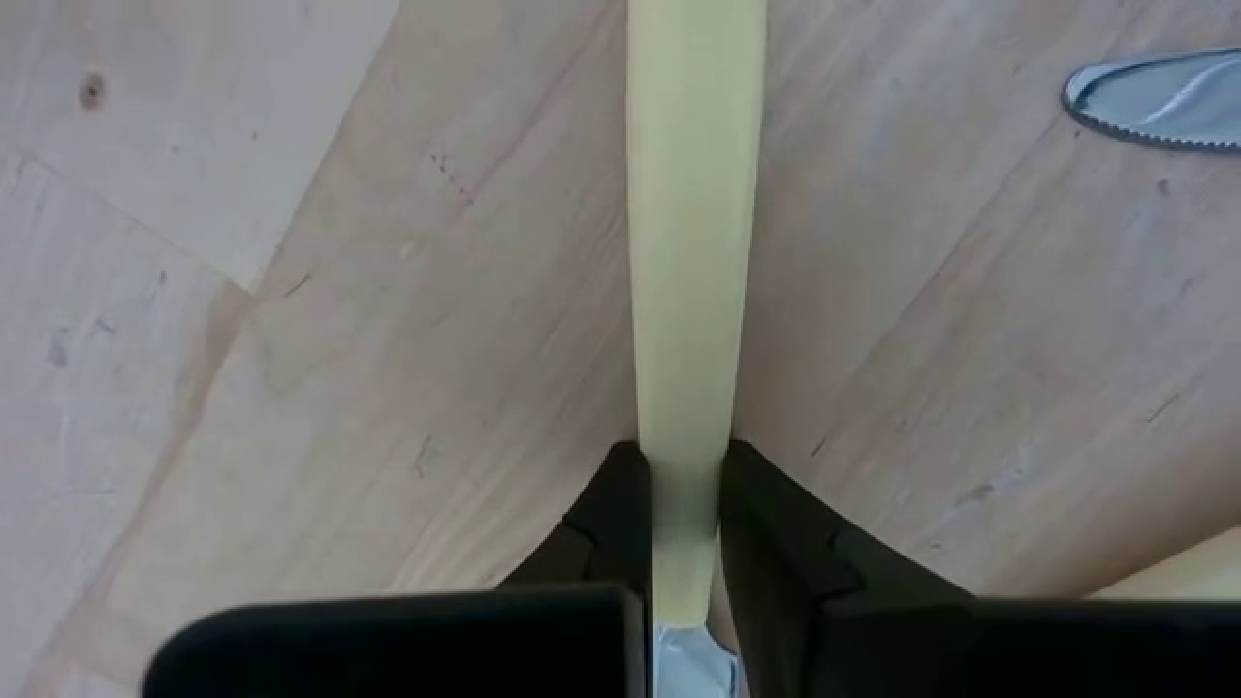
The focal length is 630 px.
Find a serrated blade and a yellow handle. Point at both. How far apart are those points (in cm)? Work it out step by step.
Serrated blade: at (1164, 88), depth ≈ 8.3 cm
Yellow handle: at (679, 456), depth ≈ 9.5 cm
Difference in the image plane ≈ 8.2 cm
Depth difference = 9.5 − 8.3 = 1.2 cm
Total distance = √(difference in the image plane² + depth difference²) = √(8.2² + 1.2²) = 8.3 cm
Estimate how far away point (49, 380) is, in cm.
10.9
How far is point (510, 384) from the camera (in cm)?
10.2
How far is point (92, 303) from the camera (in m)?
0.105
